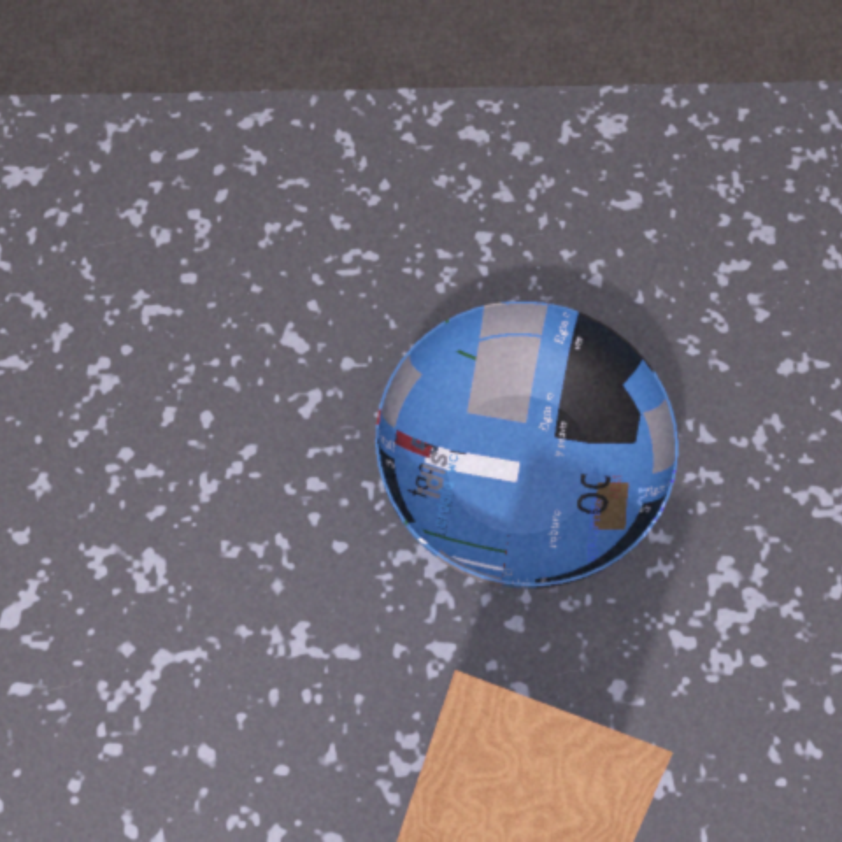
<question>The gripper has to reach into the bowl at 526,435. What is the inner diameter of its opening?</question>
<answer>13 cm</answer>
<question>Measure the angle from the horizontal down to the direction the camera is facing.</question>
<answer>69°</answer>
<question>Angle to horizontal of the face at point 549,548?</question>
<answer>29°</answer>
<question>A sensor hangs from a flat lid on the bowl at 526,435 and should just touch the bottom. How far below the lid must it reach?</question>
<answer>4 cm</answer>
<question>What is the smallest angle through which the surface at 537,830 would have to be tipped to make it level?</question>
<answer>39°</answer>
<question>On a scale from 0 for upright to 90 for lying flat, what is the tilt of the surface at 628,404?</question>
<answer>44°</answer>
